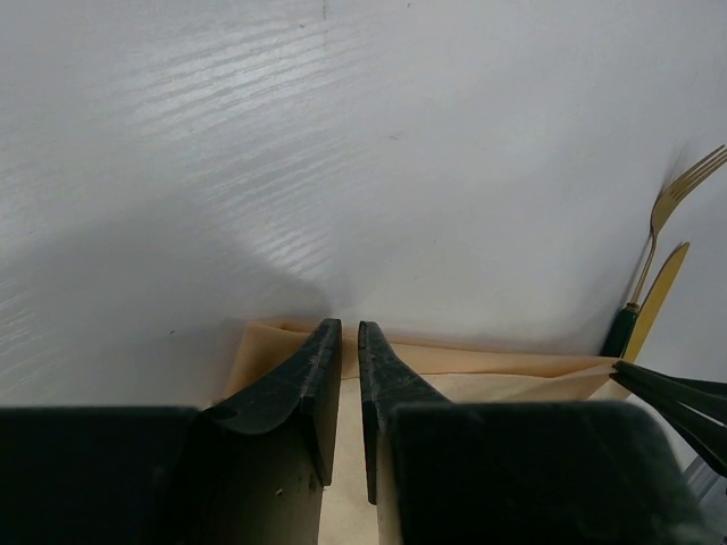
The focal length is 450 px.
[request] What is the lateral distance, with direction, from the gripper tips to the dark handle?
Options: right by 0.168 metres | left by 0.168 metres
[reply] right by 0.168 metres
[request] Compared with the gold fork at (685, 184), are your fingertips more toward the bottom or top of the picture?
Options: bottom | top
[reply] bottom
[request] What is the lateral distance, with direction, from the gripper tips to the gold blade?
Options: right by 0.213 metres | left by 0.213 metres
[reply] right by 0.213 metres
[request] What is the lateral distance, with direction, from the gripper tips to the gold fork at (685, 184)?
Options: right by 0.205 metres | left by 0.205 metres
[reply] right by 0.205 metres
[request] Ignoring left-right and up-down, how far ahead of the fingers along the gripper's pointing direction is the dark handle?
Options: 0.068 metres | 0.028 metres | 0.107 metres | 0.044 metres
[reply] 0.068 metres
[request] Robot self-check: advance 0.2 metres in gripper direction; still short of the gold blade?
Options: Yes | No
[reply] No
